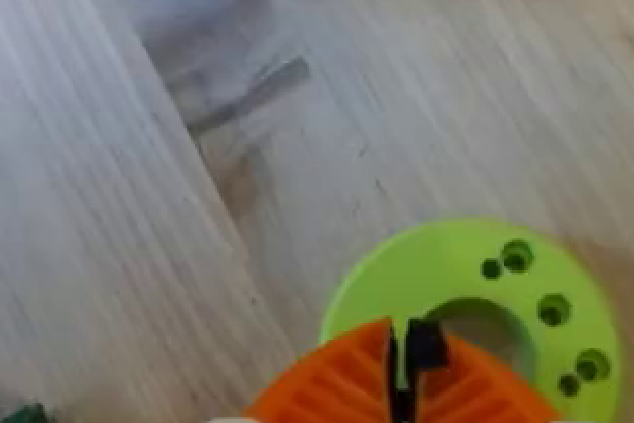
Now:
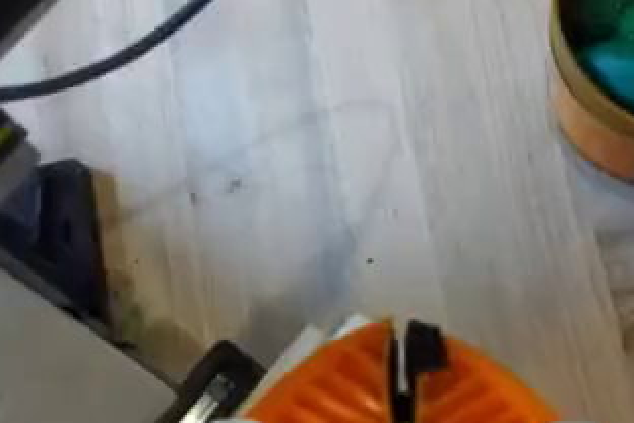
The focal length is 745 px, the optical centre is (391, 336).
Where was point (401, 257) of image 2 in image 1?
out of view
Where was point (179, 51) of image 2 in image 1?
out of view
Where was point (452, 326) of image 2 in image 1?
out of view
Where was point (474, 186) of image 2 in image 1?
out of view
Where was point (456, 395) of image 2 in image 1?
on the gripper
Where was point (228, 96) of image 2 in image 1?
out of view
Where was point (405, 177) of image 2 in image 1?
out of view
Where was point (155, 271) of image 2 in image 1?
out of view
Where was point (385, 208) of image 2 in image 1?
out of view
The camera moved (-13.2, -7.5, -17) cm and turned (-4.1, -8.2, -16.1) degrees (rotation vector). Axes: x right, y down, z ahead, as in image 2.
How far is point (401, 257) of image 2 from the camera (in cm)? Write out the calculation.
In image 1: out of view, so can't triangulate
Estimated depth ≈ 43.8 cm
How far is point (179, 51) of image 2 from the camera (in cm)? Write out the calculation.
In image 1: out of view, so can't triangulate
Estimated depth ≈ 48.1 cm
